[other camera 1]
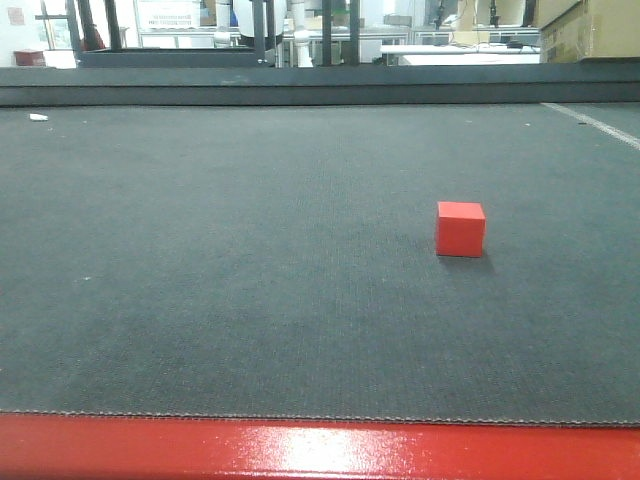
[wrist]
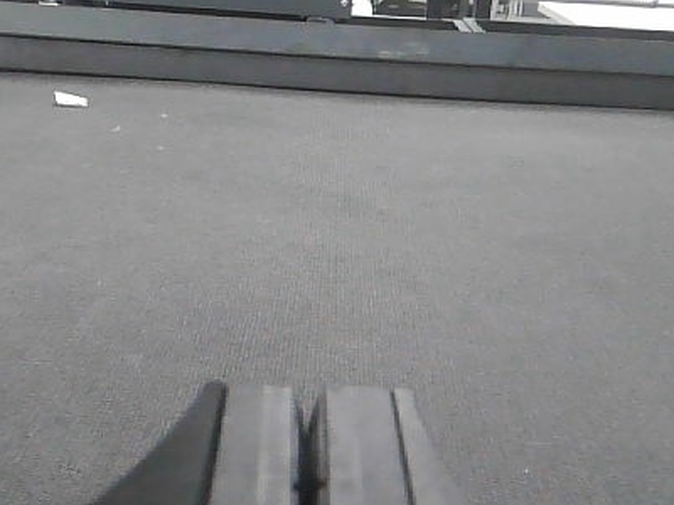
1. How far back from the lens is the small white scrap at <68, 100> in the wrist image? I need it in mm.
roughly 847 millimetres
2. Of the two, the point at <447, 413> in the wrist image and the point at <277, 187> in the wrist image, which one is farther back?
the point at <277, 187> in the wrist image
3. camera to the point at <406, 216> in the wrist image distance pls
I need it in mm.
roughly 611 millimetres
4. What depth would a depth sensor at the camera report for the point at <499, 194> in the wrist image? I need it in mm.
roughly 674 millimetres
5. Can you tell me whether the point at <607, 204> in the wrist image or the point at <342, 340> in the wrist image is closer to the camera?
the point at <342, 340> in the wrist image
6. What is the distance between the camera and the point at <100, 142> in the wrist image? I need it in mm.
roughly 731 millimetres
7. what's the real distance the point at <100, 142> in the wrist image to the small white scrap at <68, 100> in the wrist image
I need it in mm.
roughly 146 millimetres
